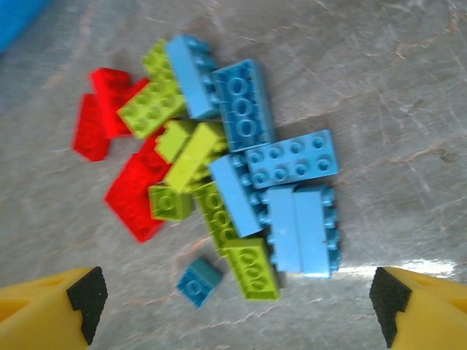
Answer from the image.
Which of the lime brick at x=246, y=253 or the light-blue brick at x=193, y=65 sits with a smaller gap to the image's lower border? Answer in JSON.
=> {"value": "the lime brick"}
If this image were a map with north pointing up, which of the light-blue brick at x=193, y=65 or the lime brick at x=246, y=253 would lie further north? Answer in JSON.
=> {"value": "the light-blue brick"}
